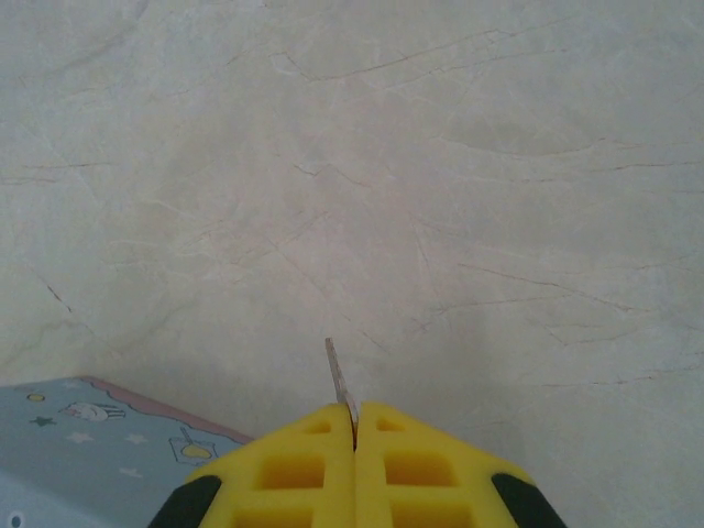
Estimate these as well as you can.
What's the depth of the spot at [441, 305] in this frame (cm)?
Approximately 15.2 centimetres
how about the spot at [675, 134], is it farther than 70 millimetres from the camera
Yes
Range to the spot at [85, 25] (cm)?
Approximately 20.4 centimetres
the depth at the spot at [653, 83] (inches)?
Approximately 5.8 inches
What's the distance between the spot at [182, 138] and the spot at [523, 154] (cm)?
Approximately 13.7 centimetres
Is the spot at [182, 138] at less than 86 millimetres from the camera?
No
